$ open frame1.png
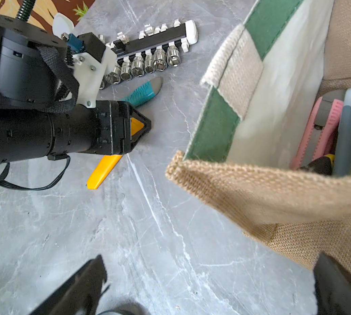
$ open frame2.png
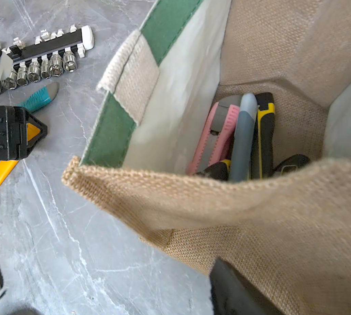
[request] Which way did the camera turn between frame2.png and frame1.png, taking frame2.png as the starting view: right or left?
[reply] Left.
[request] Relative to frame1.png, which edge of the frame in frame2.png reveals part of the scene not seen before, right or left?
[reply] Right.
